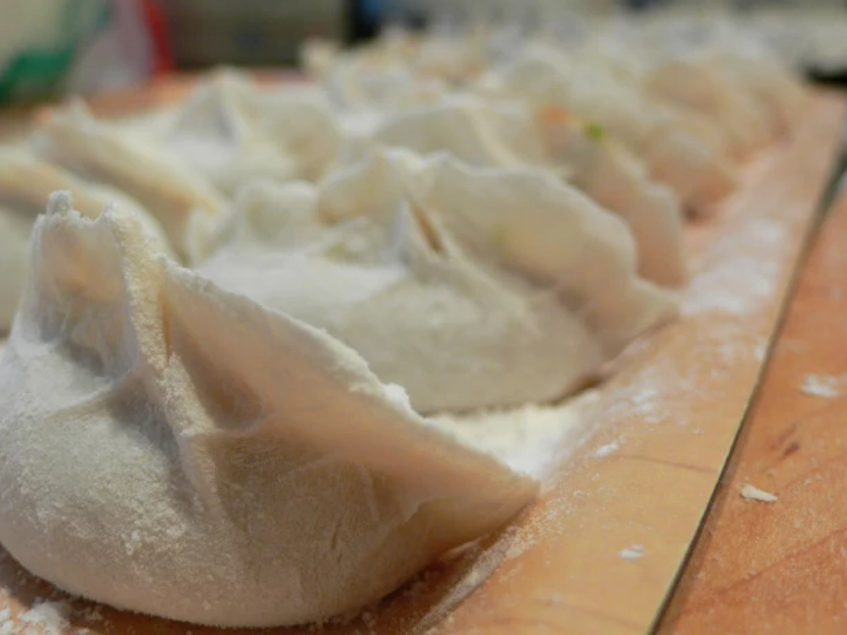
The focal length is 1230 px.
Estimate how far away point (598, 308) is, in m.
0.203
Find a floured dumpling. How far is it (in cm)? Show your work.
Position in the image: (206, 447)
Endpoints: (0, 364), (475, 538)
Span in the image = sqrt((475 - 0)^2 + (538 - 364)^2) = 506 px
True span: about 6.2 cm
Distance = focal length * true span / span in the image = 1230 * 6.2 / 506 = 15.1 cm
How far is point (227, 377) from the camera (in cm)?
15.1
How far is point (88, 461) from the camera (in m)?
0.155
